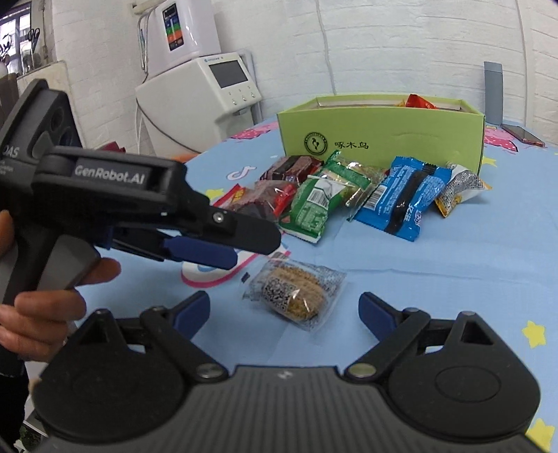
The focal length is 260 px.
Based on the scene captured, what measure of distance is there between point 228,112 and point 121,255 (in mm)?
635

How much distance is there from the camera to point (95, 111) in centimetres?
76.6

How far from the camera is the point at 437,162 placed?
0.286 m

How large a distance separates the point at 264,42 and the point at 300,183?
0.790 metres

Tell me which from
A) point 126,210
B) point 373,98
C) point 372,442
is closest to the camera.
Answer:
point 372,442

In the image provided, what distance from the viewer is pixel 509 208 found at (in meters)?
0.220

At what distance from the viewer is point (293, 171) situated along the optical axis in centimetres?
32.5

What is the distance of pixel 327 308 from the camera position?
16.7 centimetres

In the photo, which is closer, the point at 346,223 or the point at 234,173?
the point at 346,223

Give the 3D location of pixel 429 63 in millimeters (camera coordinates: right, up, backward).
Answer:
(438, 522, -590)

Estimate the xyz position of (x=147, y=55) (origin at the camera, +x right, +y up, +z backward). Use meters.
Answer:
(-0.556, 0.699, -0.737)

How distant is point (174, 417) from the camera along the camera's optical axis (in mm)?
36

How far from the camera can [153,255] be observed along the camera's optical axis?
18.7 cm

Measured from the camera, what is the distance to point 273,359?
0.498 ft

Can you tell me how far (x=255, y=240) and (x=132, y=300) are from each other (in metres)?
0.170

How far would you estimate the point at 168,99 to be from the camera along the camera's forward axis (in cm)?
80.0

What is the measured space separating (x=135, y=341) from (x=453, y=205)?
11.38 inches

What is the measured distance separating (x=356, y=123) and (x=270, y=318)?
261 mm

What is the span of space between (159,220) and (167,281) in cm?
14.7

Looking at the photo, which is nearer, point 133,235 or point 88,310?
point 133,235

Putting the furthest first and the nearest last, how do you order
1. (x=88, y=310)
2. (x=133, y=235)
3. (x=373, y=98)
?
(x=373, y=98)
(x=88, y=310)
(x=133, y=235)

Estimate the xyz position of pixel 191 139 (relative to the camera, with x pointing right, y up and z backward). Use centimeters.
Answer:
(-35.7, 34.4, -87.8)

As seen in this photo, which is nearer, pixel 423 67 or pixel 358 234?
pixel 358 234
